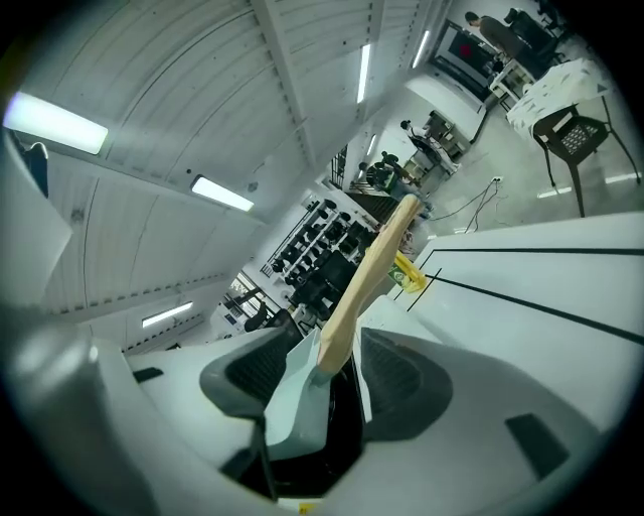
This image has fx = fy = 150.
camera-to-point at (379,147) distance (metres)	4.12
farthest of the point at (190,169) and the point at (311,228)	point at (311,228)
the point at (384,305) vs the point at (344,249) farther	point at (344,249)
